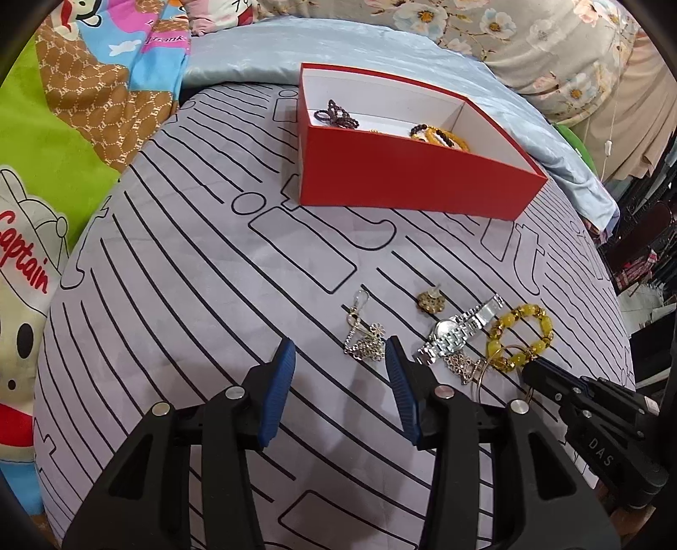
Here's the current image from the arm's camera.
1. Which one is less deep in the scene, the spot at pixel column 143, row 224 or the spot at pixel column 180, row 188?
the spot at pixel column 143, row 224
2. Estimate the camera's range to the spot at pixel column 486, row 175.
17.3 centimetres
3. How far is the spot at pixel column 519, row 413 away from the spot at pixel column 177, row 81?
49.2 centimetres
4. Is the gap between the camera and the spot at pixel column 177, row 81 smaller than 10 centimetres? Reply YES or NO.
NO
5. the spot at pixel column 136, row 193 or the spot at pixel column 519, row 413 nearer to camera
the spot at pixel column 519, row 413
6. how far away is the spot at pixel column 521, row 181 from the camera in this shot
17.9 centimetres
7. Estimate, in the real 3D scene, the distance from the spot at pixel column 521, row 181 to the spot at pixel column 143, row 224.
31.3 centimetres
8. Estimate how far the spot at pixel column 180, row 188 lies from the spot at pixel column 136, row 193 in the physical scene.
4.5 centimetres
